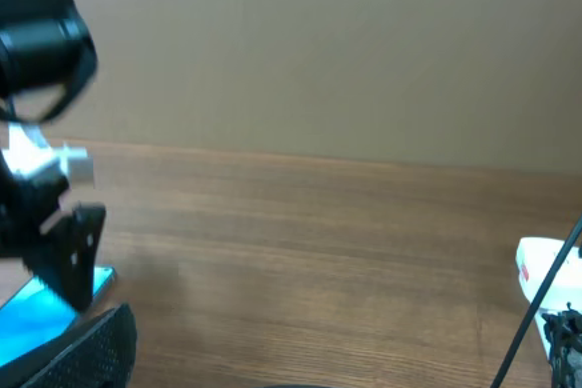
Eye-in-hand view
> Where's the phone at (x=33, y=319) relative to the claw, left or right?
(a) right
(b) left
b
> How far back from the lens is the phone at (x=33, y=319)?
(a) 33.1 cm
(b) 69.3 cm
a
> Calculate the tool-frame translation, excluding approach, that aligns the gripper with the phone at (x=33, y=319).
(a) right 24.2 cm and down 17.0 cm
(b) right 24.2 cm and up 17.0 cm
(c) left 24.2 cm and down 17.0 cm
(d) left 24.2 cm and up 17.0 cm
c
